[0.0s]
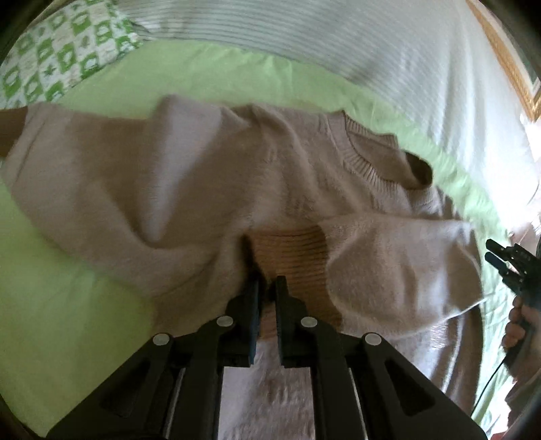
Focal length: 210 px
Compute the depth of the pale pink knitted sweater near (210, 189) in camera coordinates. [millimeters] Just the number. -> 151
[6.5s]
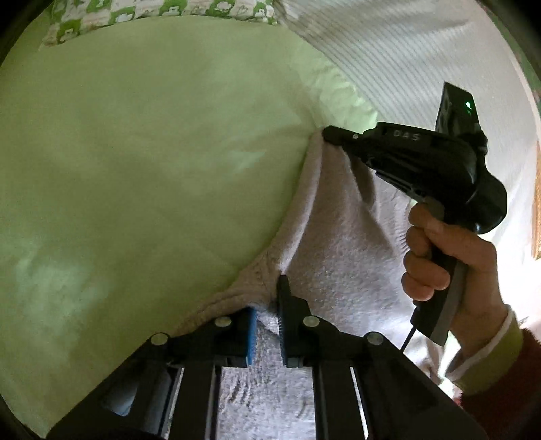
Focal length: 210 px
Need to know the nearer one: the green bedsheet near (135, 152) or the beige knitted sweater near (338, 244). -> green bedsheet
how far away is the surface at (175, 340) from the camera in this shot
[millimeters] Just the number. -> 68
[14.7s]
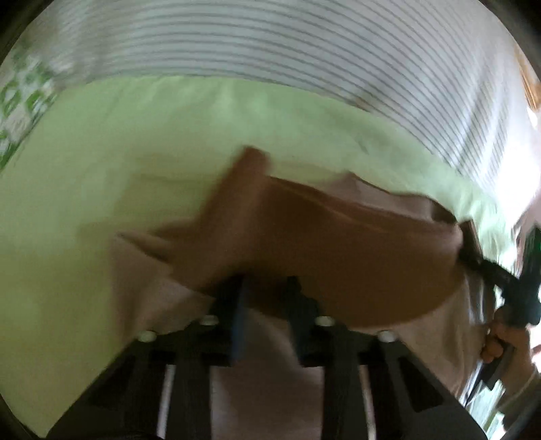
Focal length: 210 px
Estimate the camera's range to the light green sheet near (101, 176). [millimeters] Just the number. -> 93
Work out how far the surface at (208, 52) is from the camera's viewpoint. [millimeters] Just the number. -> 128
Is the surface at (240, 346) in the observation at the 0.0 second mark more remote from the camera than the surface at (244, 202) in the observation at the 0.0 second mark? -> no
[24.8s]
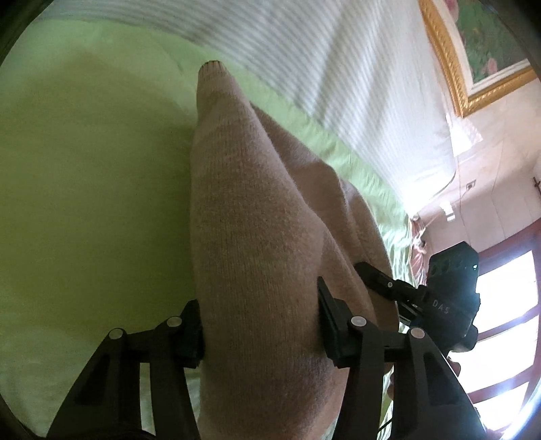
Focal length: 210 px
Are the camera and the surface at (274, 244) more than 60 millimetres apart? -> yes
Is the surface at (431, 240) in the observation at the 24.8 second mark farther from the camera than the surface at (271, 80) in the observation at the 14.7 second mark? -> yes
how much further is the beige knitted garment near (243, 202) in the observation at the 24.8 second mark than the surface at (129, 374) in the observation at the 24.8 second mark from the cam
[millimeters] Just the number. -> 41
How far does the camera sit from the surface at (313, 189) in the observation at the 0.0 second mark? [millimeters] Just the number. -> 178
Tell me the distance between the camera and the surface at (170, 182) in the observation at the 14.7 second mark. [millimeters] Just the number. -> 105
